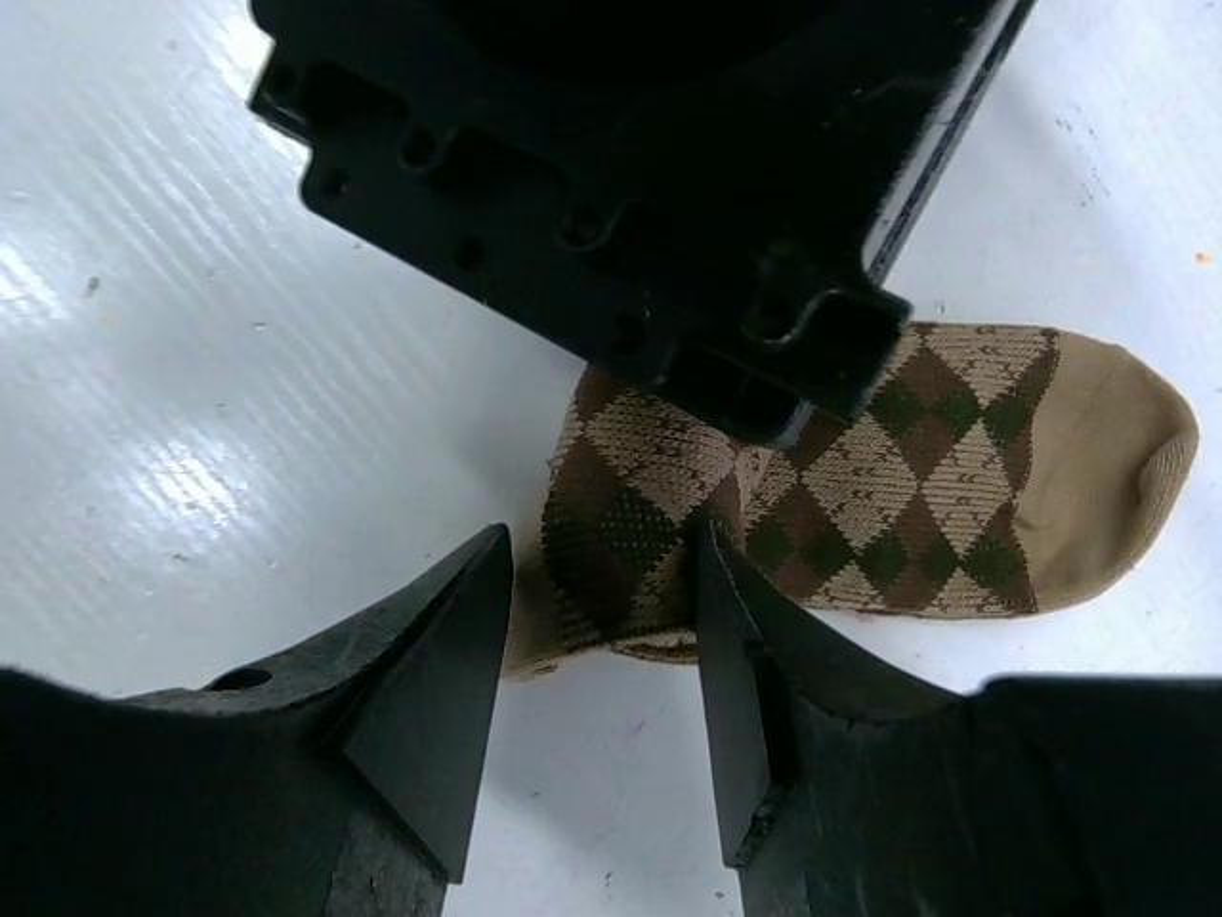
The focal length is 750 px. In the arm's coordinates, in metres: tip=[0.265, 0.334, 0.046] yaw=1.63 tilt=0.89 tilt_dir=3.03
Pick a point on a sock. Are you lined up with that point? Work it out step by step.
Sock: pixel (898, 497)
Going straight down, the gripper lands at: (599, 547)
Gap right in the image ≈ 0.082 m
Gap up in the image ≈ 0.007 m
Image right, in the arm's axes = (cos(yaw), sin(yaw)) = (cos(1.63), sin(1.63)) = (-0.059, 0.998)
Image up, in the arm's axes = (-sin(yaw), cos(yaw)) = (-0.998, -0.059)
Move = gap right × image right + gap up × image up = 0.082 × (-0.059, 0.998) + 0.007 × (-0.998, -0.059) = (-0.012, 0.081) m
New position = tip + move = (0.265, 0.334) + (-0.012, 0.081) = (0.253, 0.415) m
Distance to move = √((-0.012)² + 0.081²) = 0.082 m
Lined up (within 0.02 m)? 0.082 ≥ 0.02, so no
